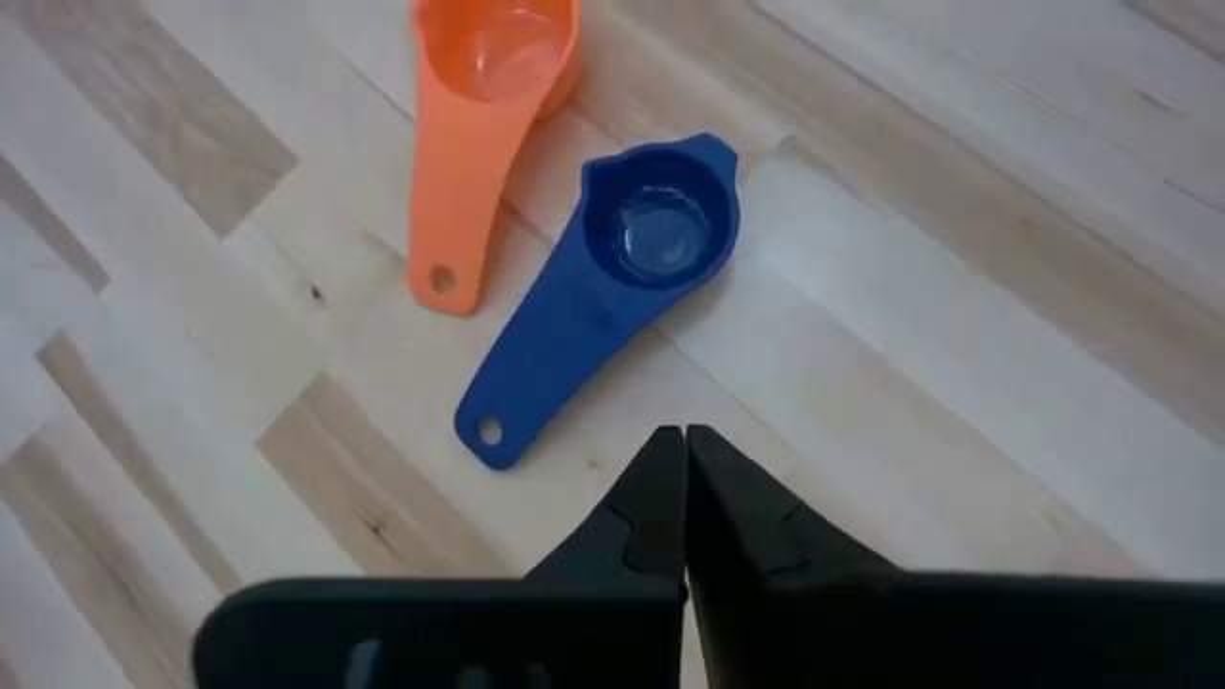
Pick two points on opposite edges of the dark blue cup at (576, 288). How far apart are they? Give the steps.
Physical size ≈ 12.3 cm
Edges: (462, 397), (726, 146)
Size in pixels = sqrt((726 - 462)^2 + (397 - 146)^2) = 364 px
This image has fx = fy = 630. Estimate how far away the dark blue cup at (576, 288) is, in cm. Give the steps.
Distance from the camera = focal length * physical size / size in pixels = 630 * 12.3 / 364 = 21.3 cm
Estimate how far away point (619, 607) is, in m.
0.034
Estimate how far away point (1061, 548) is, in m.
0.190
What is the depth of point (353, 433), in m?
0.228
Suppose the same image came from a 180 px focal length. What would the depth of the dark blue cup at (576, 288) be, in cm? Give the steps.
Distance from the camera = focal length * physical size / size in pixels = 180 * 12.3 / 364 = 6.1 cm
